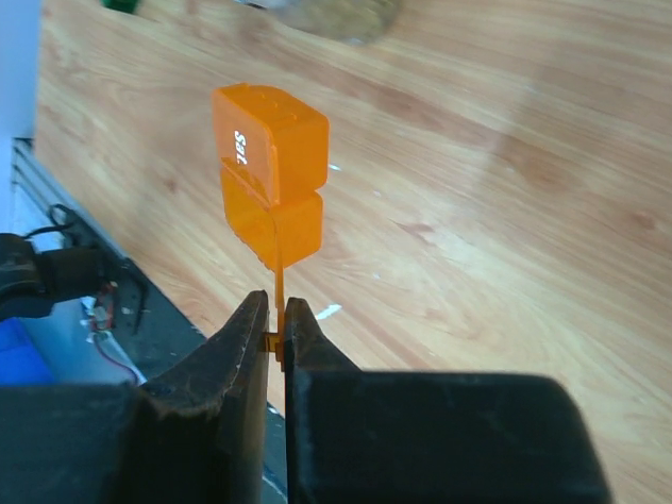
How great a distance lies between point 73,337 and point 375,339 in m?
0.523

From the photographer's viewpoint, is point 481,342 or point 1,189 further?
point 1,189

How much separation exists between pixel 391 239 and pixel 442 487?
0.883 feet

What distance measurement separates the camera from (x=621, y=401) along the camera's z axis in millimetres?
234

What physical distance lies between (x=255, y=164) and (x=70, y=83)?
53.0 cm

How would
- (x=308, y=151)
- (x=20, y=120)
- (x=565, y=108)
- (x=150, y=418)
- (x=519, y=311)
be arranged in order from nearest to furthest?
1. (x=150, y=418)
2. (x=308, y=151)
3. (x=565, y=108)
4. (x=519, y=311)
5. (x=20, y=120)

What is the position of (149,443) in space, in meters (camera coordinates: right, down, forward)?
(-0.016, 0.017, 0.038)

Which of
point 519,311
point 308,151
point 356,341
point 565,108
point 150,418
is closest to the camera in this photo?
point 150,418

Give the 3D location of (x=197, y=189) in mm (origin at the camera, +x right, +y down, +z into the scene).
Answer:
(-129, -57, 411)

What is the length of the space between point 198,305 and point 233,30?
0.249 m

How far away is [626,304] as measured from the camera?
0.227m

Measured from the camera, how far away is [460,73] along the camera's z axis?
0.256 metres

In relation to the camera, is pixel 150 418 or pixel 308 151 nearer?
pixel 150 418

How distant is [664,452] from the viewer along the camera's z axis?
22.8 centimetres

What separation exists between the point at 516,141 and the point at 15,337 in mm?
830

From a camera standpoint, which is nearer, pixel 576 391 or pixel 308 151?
pixel 308 151

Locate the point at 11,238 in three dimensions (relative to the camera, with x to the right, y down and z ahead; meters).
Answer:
(-0.344, -0.014, 0.451)

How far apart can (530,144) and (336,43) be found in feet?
0.463

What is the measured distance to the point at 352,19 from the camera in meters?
0.261

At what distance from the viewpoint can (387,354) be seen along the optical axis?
1.026 ft

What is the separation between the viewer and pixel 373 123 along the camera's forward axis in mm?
292

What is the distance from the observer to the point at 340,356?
0.094 m

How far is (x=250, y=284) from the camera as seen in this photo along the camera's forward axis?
385mm
